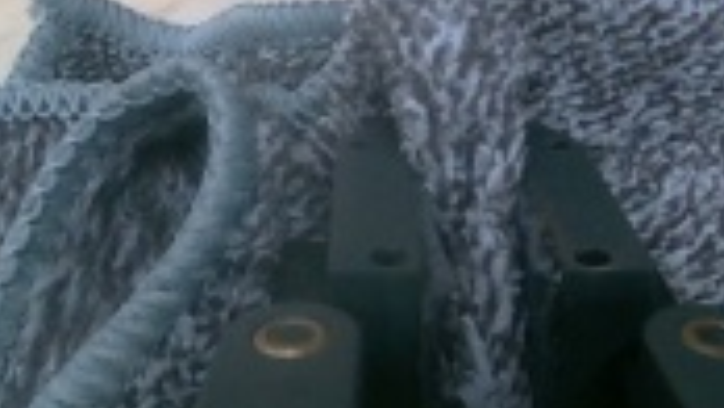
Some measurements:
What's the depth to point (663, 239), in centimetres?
9.1

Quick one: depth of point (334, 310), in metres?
0.070

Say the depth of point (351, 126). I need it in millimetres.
91

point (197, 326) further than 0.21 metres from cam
no

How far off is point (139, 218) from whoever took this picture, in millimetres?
96

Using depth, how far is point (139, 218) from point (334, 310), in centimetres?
3.5

